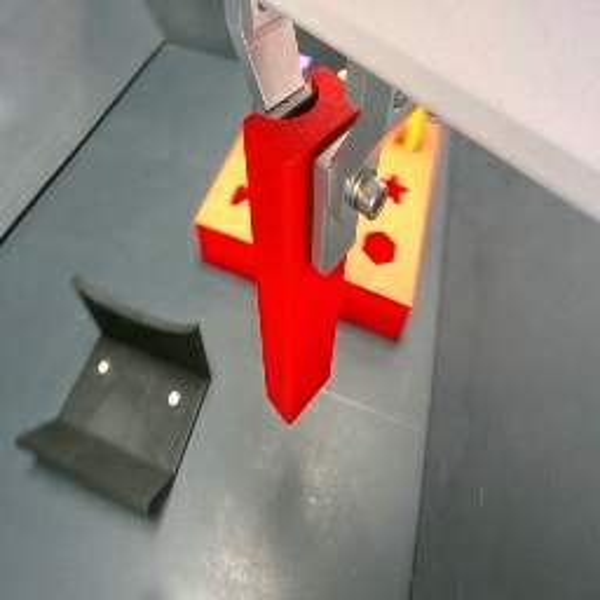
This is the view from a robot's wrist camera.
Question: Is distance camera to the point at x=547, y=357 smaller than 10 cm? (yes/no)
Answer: no

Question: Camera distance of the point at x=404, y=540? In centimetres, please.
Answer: 30.2 cm

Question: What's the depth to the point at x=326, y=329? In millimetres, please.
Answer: 211 mm

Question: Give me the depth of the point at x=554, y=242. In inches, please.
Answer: 12.9 in

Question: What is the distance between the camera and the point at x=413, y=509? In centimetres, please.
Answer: 31.3 cm

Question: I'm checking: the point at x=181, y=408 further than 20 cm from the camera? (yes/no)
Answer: yes

